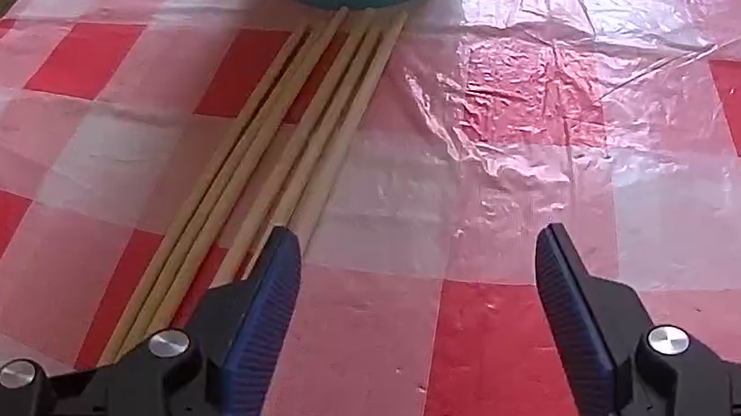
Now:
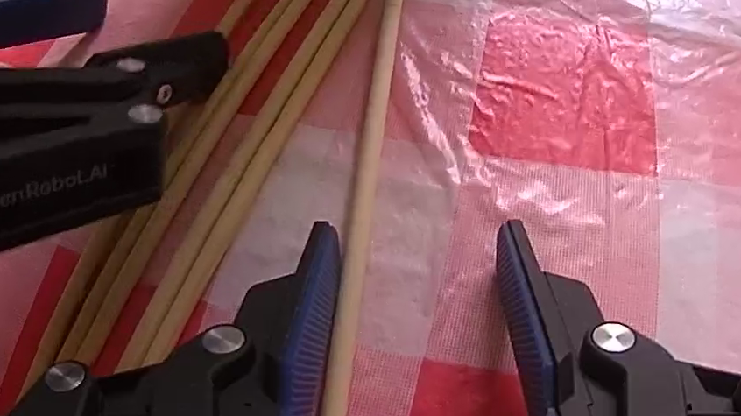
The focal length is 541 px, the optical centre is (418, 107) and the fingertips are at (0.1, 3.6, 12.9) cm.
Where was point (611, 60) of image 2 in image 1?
[566, 71]
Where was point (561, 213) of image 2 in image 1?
[535, 175]
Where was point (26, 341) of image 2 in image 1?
[111, 300]
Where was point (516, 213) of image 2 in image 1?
[503, 178]
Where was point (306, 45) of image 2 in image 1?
[332, 73]
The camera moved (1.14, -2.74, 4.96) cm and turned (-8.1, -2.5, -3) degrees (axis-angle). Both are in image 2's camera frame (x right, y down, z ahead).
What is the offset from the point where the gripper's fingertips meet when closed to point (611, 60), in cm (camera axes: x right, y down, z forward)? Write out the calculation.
Match in image 1: (566, 71)
Lens distortion: small
Corrected for the turn = (566, 71) rotated by (8.1, 2.5, 3) degrees = (599, 1)
Parallax in y = 1 - 60 = -59 px
Pixels from centre = 1 - 107 = -106 px
Depth = (focal length × move down - pixels from centre × move ahead) / parallax = (541 × (-2.74) - (-106) × 4.96) / (-59) = (-1482.34 - (-525.76)) / (-59) = -956.58 / (-59) = 16.2 cm
Right of the camera ≈ 6.1 cm
Down from the camera ≈ -1.5 cm
Offset = (right, down, depth) - fingertips = (6.1, -1.5, 16.2) - (0.1, 3.6, 12.9) = (6.0, -5.1, 3.3) cm
Would the fingertips close on that exact spot? no
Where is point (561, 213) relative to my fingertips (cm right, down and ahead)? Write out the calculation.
Match in image 1: (535, 175)
Lens distortion: small
Corrected for the turn = (535, 175) rotated by (8.1, 2.5, 3) degrees = (557, 105)
Parallax in y = 105 - 213 = -108 px
Pixels from centre = 105 - 107 = -2 px
Depth = (focal length × move down - pixels from centre × move ahead) / parallax = (541 × (-2.74) - (-2) × 4.96) / (-108) = (-1482.34 - (-9.92)) / (-108) = -1472.42 / (-108) = 13.6 cm
Right of the camera ≈ 3.7 cm
Down from the camera ≈ 2.8 cm
Offset = (right, down, depth) - fingertips = (3.7, 2.8, 13.6) - (0.1, 3.6, 12.9) = (3.6, -0.8, 0.7) cm
Would the fingertips close on that exact spot? maybe
